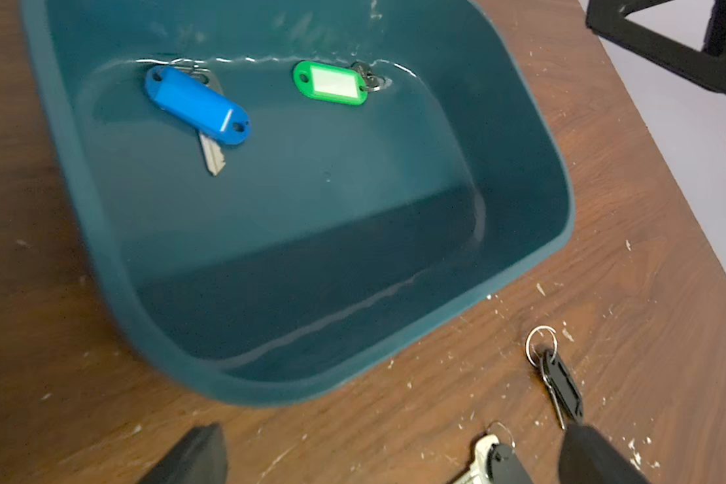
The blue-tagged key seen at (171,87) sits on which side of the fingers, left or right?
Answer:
left
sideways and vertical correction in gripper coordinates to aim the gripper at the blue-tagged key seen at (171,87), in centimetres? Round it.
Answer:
left by 9 centimetres, up by 3 centimetres
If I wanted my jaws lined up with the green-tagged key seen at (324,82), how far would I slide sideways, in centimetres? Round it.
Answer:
left by 4 centimetres
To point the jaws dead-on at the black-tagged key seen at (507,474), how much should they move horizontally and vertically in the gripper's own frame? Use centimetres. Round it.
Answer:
right by 7 centimetres, down by 15 centimetres
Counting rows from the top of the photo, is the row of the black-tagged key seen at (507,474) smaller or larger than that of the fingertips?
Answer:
larger
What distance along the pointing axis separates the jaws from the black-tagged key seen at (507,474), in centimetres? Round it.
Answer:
8 centimetres
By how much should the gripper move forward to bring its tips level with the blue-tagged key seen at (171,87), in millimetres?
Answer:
131 millimetres
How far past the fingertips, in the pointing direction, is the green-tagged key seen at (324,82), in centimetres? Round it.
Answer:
19 centimetres
